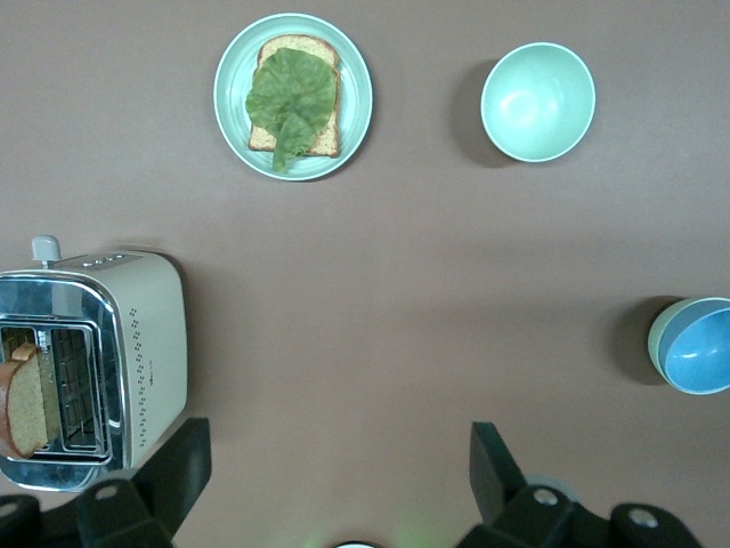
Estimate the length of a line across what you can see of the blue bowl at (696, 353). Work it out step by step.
Actual size ≈ 12.8 cm
Edge pixels: (689, 299), (689, 393)
Apparent size = 393 − 299 = 94 px
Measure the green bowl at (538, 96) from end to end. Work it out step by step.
Actual size ≈ 13.7 cm
Edge pixels: (538, 42), (538, 161)
Apparent size = 161 − 42 = 119 px
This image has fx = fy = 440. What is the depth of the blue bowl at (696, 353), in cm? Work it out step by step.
Depth = focal length × actual size / apparent size = 440 × 12.8 / 94 = 59.9 cm
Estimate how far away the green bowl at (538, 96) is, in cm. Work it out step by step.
Depth = focal length × actual size / apparent size = 440 × 13.7 / 119 = 50.7 cm
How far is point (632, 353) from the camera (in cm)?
63.7
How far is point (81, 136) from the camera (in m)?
0.587
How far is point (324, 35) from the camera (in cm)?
54.5
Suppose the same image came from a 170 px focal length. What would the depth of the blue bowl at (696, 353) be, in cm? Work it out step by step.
Depth = focal length × actual size / apparent size = 170 × 12.8 / 94 = 23.1 cm
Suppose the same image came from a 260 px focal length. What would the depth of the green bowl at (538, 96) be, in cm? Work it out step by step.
Depth = focal length × actual size / apparent size = 260 × 13.7 / 119 = 29.9 cm
